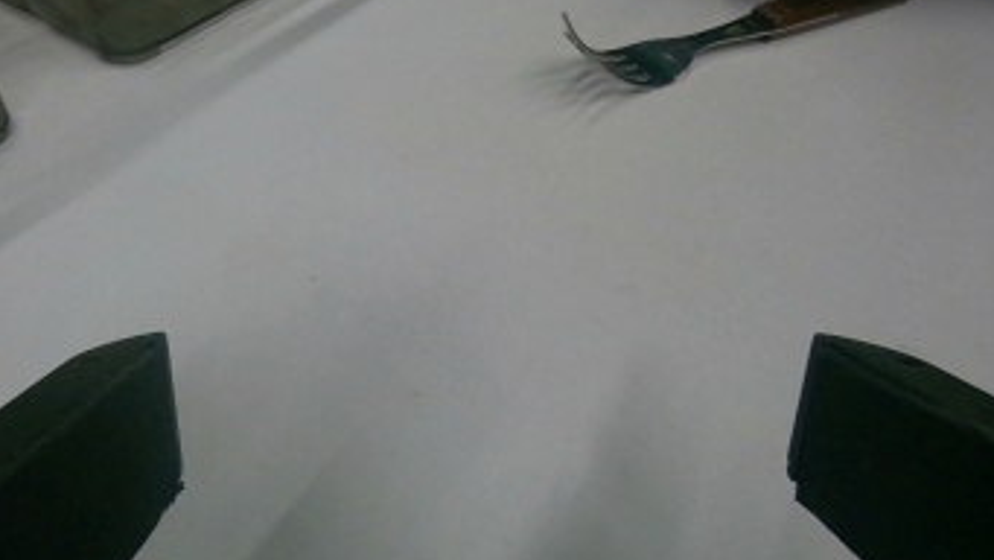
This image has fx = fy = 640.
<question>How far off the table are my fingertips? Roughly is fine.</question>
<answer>approx. 3cm</answer>
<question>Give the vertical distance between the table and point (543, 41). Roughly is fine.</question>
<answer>approx. 0cm</answer>
